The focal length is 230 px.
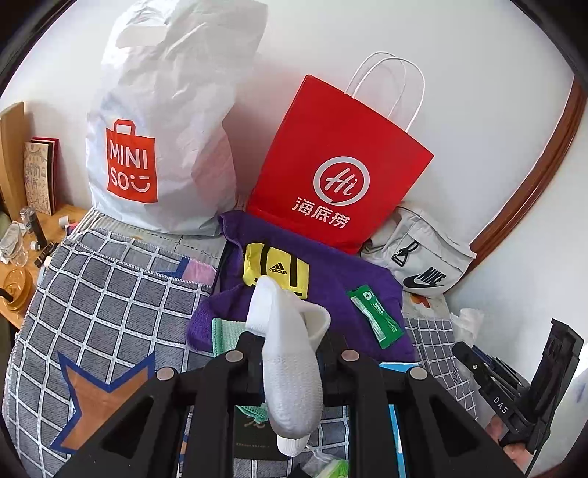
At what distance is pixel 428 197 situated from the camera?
0.478 m

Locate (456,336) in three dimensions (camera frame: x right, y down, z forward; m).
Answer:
(0.186, 0.091, 0.190)

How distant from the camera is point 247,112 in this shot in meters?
0.328

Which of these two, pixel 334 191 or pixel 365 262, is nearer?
pixel 334 191

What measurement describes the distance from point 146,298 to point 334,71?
1.453 ft

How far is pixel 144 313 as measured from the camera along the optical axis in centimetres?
22.7

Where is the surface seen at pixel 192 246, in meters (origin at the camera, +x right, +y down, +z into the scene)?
(-0.148, -0.013, 0.319)

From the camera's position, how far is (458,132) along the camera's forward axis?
0.343m

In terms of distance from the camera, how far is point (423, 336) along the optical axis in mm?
425

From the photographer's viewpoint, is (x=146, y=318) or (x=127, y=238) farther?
(x=127, y=238)

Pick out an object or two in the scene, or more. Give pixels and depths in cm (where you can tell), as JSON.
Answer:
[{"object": "purple towel", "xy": [331, 271], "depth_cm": 40.9}, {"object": "wooden bedside table", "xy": [56, 225]}, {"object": "white ankle sock", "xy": [289, 368], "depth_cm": 6.5}, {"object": "white Miniso bag", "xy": [158, 139], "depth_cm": 17.4}]

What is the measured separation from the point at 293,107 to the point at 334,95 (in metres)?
0.054

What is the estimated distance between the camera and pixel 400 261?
0.433 meters

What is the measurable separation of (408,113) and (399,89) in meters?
0.053

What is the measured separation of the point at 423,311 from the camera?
19.14 inches

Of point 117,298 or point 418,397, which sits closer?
point 418,397

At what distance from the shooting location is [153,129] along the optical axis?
16.5cm

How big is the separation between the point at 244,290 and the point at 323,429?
0.718 feet
